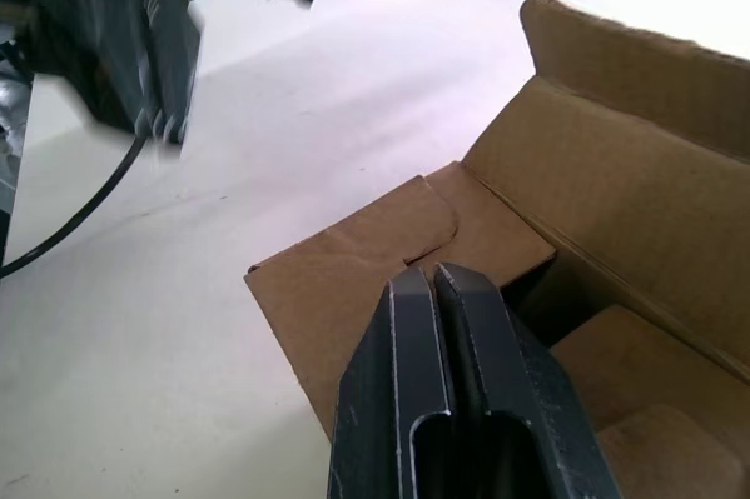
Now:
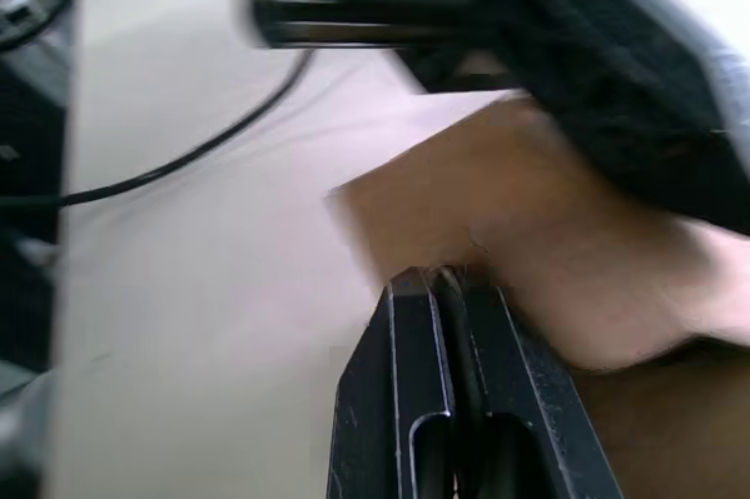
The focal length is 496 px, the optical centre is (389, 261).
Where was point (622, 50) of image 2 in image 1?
moved
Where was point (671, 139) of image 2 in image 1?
moved
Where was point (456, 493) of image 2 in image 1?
on the gripper
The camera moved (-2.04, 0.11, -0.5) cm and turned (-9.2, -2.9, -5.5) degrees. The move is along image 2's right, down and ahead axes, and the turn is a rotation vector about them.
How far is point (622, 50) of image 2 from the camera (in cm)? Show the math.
In image 1: it moved, so can't triangulate
Depth by eye ≈ 8.6 cm
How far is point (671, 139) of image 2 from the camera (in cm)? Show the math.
In image 1: it moved, so can't triangulate
Depth by eye ≈ 8.5 cm
